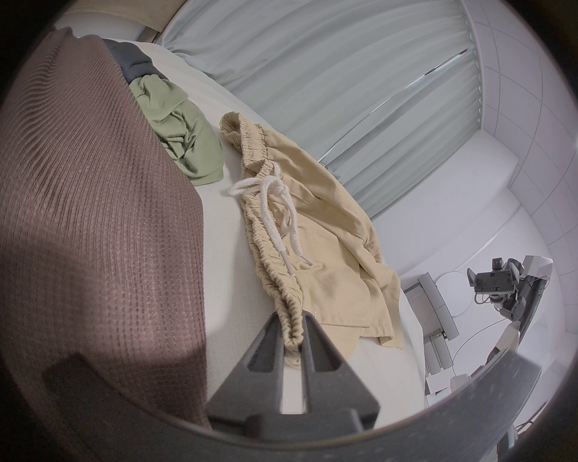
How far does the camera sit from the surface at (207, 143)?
The camera is 115 mm from the surface at (207, 143).

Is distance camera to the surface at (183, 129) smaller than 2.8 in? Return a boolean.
false

